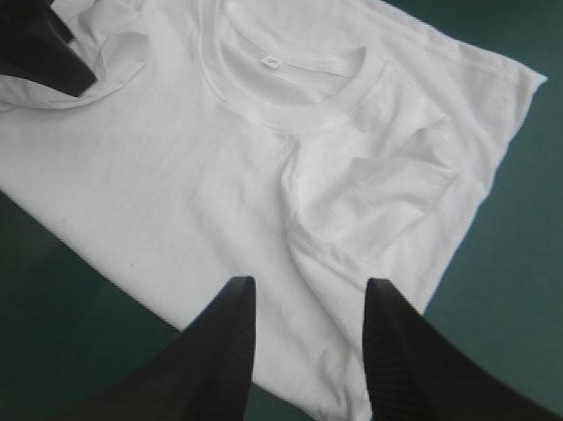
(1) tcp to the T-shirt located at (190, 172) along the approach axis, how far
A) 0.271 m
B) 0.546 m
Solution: A)
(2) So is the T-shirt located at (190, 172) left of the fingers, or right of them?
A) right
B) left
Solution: B)
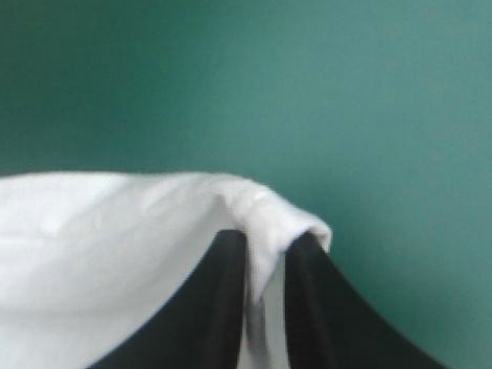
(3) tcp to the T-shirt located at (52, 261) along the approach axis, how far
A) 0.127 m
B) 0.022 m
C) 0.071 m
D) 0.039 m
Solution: D)
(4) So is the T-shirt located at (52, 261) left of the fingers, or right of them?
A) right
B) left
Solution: B)
